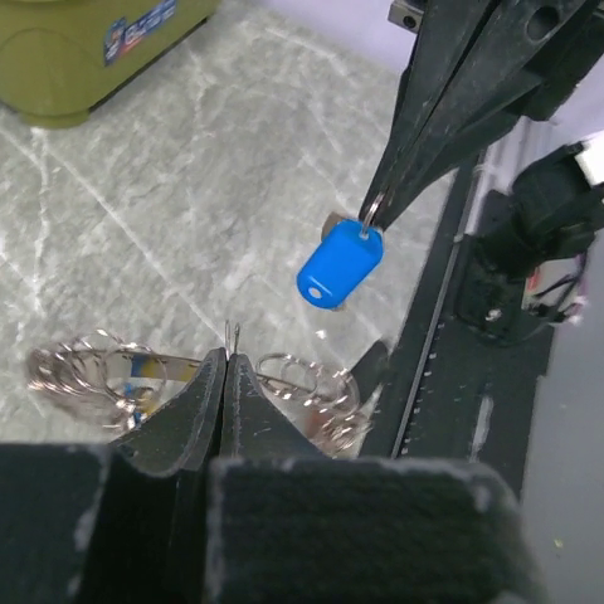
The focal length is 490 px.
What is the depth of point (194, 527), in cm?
5.4
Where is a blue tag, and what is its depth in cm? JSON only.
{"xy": [347, 254], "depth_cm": 18.5}
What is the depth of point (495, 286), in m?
0.533
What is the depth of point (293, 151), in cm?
57.7
